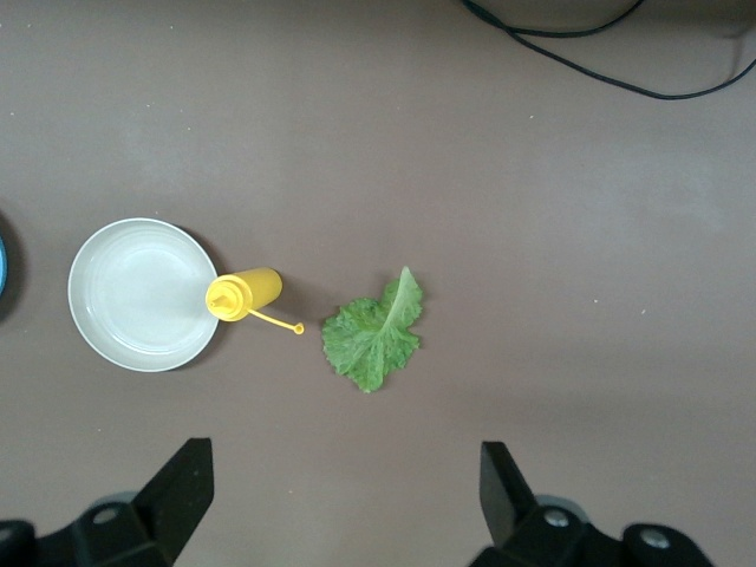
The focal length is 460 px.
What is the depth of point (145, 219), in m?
0.573
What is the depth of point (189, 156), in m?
0.583
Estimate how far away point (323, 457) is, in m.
0.627
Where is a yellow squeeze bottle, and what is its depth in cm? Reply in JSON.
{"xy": [234, 295], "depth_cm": 44.9}
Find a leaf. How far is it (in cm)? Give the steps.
Position in the image: (369, 343)
Endpoints: (332, 365), (420, 309)
Apparent size = sqrt((420 - 332)**2 + (365 - 309)**2) = 104 px
Real size ~ 13.7 cm
Distance from the camera = focal length * real size / apparent size = 460 * 13.7 / 104 = 60.6 cm
